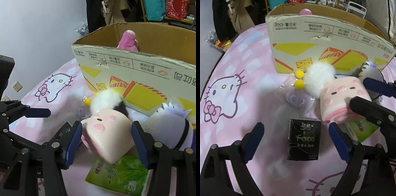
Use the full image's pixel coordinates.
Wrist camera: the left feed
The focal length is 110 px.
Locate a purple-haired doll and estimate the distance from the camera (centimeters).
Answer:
(174, 126), 9.4 centimeters

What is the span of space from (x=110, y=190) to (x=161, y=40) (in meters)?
0.270

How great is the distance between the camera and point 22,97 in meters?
1.006

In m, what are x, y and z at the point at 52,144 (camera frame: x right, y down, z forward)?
(-0.036, 0.036, 0.077)

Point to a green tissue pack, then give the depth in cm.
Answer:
(122, 175), 10.2 cm

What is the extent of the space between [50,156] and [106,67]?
12.7cm

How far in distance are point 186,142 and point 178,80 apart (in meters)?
0.068

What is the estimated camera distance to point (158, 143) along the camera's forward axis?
73mm

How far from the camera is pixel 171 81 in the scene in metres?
0.092

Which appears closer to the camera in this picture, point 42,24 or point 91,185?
point 91,185

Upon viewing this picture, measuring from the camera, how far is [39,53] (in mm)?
931

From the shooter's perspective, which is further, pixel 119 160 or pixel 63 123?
pixel 63 123

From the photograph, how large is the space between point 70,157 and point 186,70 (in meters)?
0.119

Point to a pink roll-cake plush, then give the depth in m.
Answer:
[107,135], 0.111 m

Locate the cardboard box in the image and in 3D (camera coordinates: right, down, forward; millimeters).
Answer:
[161,76], at (63, -21, 96)

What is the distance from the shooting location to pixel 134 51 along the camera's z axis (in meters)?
0.099

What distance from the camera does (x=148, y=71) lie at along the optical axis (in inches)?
4.11

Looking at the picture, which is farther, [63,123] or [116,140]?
[63,123]

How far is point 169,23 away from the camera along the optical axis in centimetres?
62.8

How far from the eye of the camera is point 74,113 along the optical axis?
22.6 cm

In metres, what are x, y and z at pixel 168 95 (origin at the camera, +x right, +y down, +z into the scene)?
(0.078, -0.003, 0.106)
